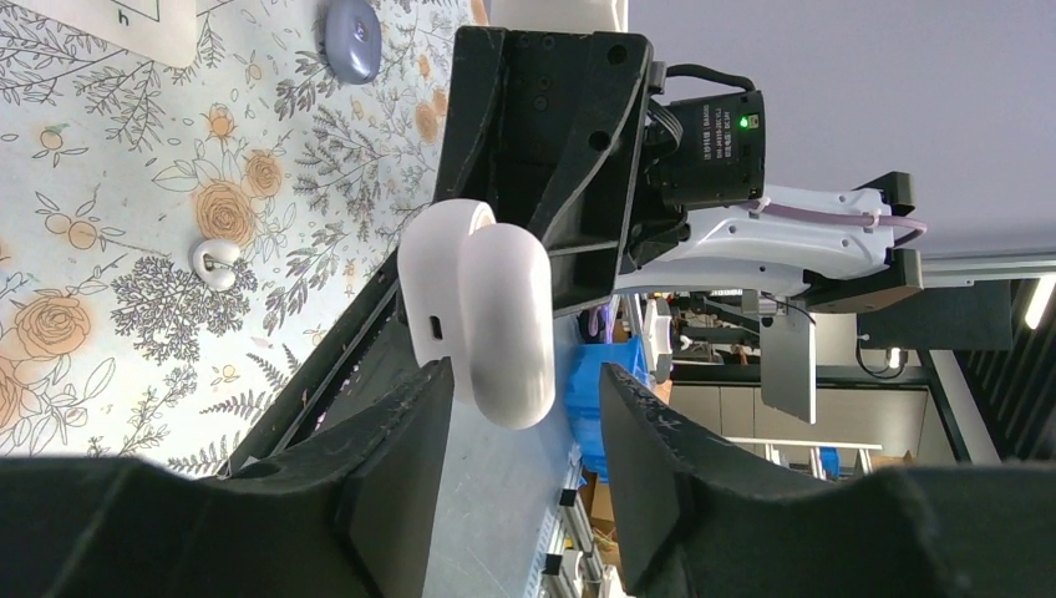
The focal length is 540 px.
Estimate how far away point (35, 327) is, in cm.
22.5
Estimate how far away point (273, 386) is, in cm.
34.0
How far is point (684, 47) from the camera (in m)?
0.673
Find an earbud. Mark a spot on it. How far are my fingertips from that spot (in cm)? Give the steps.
Where the fingertips would meet: pixel (522, 372), depth ≈ 14.9 cm
Earbud: pixel (218, 252), depth ≈ 30.1 cm
Ahead = object depth − fingertip depth = 30.1 − 14.9 = 15.2 cm
Right of the fingertips ≈ -17.5 cm
Down from the fingertips ≈ -4.8 cm
Total distance = √(ahead² + right² + down²) = √(15.2² + (-17.5)² + (-4.8)²) = 23.7 cm
